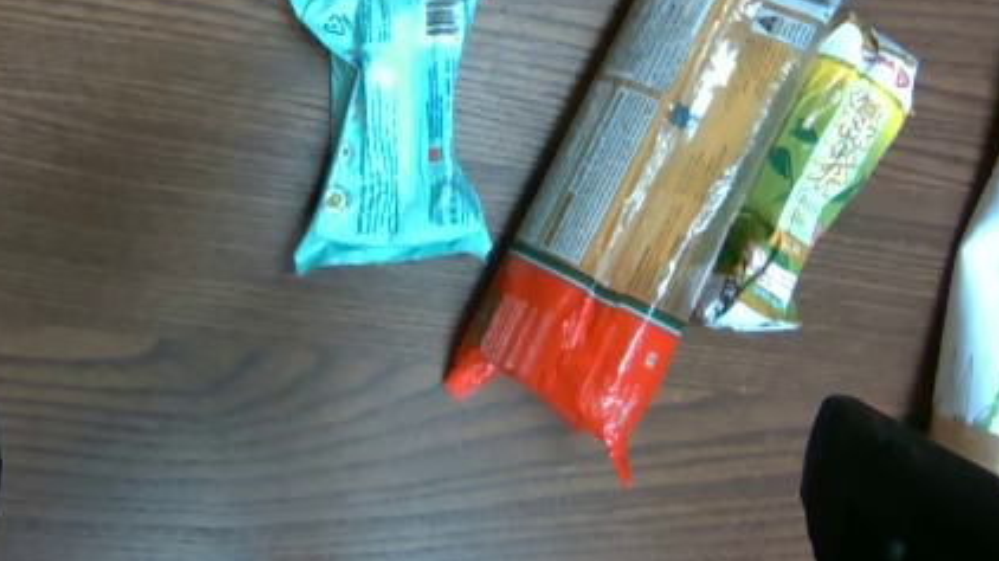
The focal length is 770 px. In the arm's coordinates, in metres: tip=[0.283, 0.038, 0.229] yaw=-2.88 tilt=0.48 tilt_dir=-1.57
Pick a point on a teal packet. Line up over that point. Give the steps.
Teal packet: pixel (389, 8)
Spot straight below the gripper: (316, 254)
Offset right in the picture ≈ 0.028 m
Offset up in the picture ≈ 0.097 m
Picture right, in the arm's axes = (cos(yaw), sin(yaw)) = (cos(-2.88), sin(-2.88)) = (-0.966, -0.259)
Picture up, in the arm's axes = (-sin(yaw), cos(yaw)) = (0.259, -0.966)
Move = offset right × picture right + offset up × picture up = 0.028 × (-0.966, -0.259) + 0.097 × (0.259, -0.966) = (-0.002, -0.101) m
New position = tip + move = (0.283, 0.038) + (-0.002, -0.101) = (0.281, -0.063) m
Length of the move = √((-0.002)² + (-0.101)²) = 0.101 m
Lined up before the move (within 0.02 m)? 0.101 ≥ 0.02, so no
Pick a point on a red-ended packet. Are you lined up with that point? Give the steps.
Red-ended packet: pixel (604, 268)
Spot straight below the gripper: (316, 254)
Offset right in the picture ≈ 0.111 m
Offset up in the picture ≈ -0.004 m
Picture right, in the arm's axes = (cos(yaw), sin(yaw)) = (cos(-2.88), sin(-2.88)) = (-0.966, -0.259)
Picture up, in the arm's axes = (-sin(yaw), cos(yaw)) = (0.259, -0.966)
Move = offset right × picture right + offset up × picture up = 0.111 × (-0.966, -0.259) + (-0.004) × (0.259, -0.966) = (-0.108, -0.025) m
New position = tip + move = (0.283, 0.038) + (-0.108, -0.025) = (0.175, 0.013) m
Length of the move = √((-0.108)² + (-0.025)²) = 0.111 m
Lined up (within 0.02 m)? 0.111 ≥ 0.02, so no
